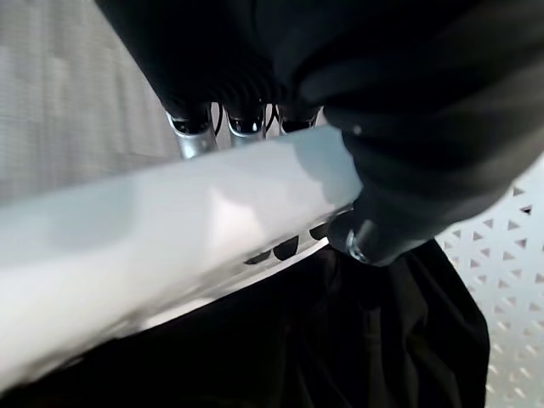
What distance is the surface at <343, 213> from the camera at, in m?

0.101 m.

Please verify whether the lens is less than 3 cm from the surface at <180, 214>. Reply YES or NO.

NO.

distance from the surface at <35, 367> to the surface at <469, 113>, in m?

0.113 m.

